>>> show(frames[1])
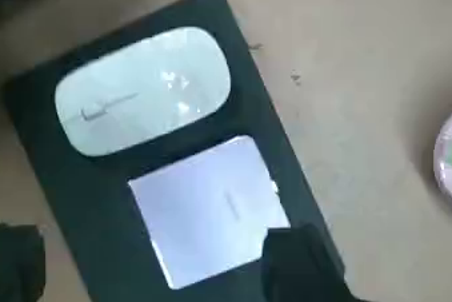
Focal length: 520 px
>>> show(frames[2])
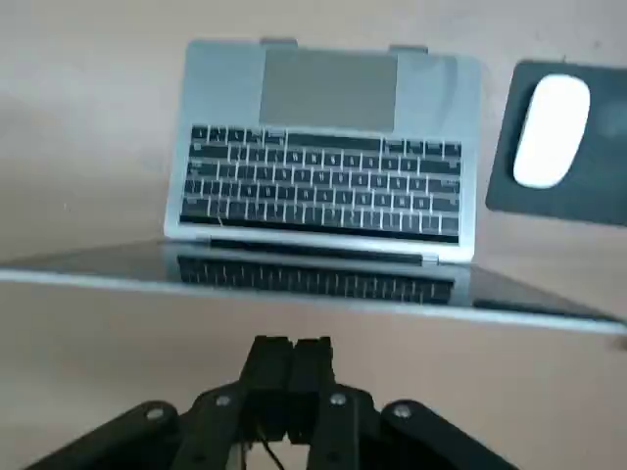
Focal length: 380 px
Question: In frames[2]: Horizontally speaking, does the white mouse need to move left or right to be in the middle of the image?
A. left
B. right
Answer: A

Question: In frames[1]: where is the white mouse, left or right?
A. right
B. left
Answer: B

